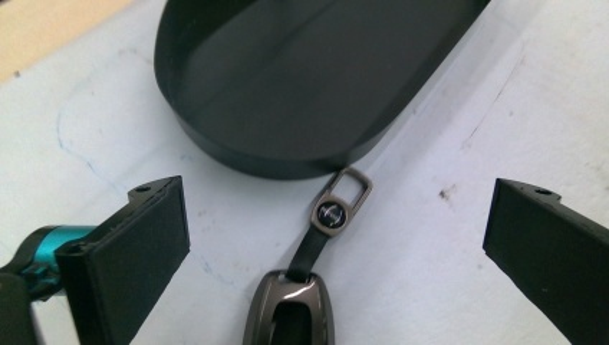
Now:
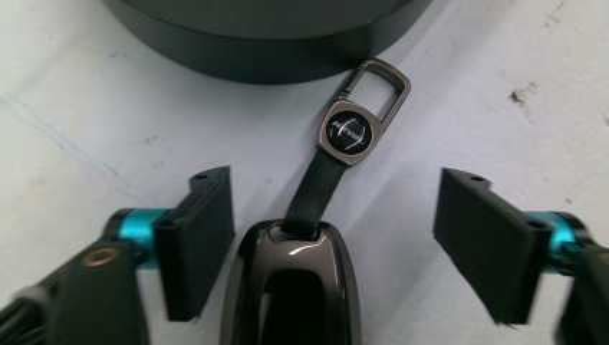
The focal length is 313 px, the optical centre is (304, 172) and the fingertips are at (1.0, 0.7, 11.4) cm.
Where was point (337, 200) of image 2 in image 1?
[322, 259]
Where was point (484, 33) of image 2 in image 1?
[422, 152]
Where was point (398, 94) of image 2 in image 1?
[364, 189]
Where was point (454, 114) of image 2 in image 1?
[402, 204]
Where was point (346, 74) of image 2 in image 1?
[331, 175]
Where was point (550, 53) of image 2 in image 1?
[465, 166]
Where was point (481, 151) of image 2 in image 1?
[421, 230]
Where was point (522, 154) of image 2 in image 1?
[447, 233]
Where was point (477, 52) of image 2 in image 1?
[417, 164]
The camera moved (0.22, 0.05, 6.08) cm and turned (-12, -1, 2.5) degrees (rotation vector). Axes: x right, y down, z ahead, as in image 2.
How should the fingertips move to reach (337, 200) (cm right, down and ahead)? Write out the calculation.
Match in image 1: (322, 259)
Lens distortion: small, but the parallax is too slight for a reliable depth
Estimated depth ≈ 11.2 cm
Right of the camera = (x - centre x) * depth / focal length = (337 - 304) * 11.2 / 313 = 1.2 cm
Down from the camera = (y - centre y) * depth / focal length = (200 - 172) * 11.2 / 313 = 1.0 cm
From the fingertips = (right, down, depth) - fingertips = (1.2, 1.0, 11.2) - (1.0, 0.7, 11.4) = (0.2, 0.3, -0.2) cm
Between the fingers? yes
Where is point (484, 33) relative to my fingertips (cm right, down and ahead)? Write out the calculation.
Match in image 1: (422, 152)
Lens distortion: small
With the camera's turn undone = (422, 152) rotated by (12, 1, -2.5) degrees = (430, 78)
Disparity in x = 430 - 484 = -54 px
Pixels from centre = 430 - 304 = 126 px
Depth = (focal length * move right - pixels from centre * move ahead) / disparity = (313 * 0.22 - 126 * 6.08) / (-54) = (68.86 - 766.08) / (-54) = -697.22 / (-54) = 12.9 cm
Right of the camera = (x - centre x) * depth / focal length = (484 - 304) * 12.9 / 313 = 7.4 cm
Down from the camera = (y - centre y) * depth / focal length = (33 - 172) * 12.9 / 313 = -5.7 cm
From the fingertips = (right, down, depth) - fingertips = (7.4, -5.7, 12.9) - (1.0, 0.7, 11.4) = (6.4, -6.4, 1.5) cm
Between the fingers? no
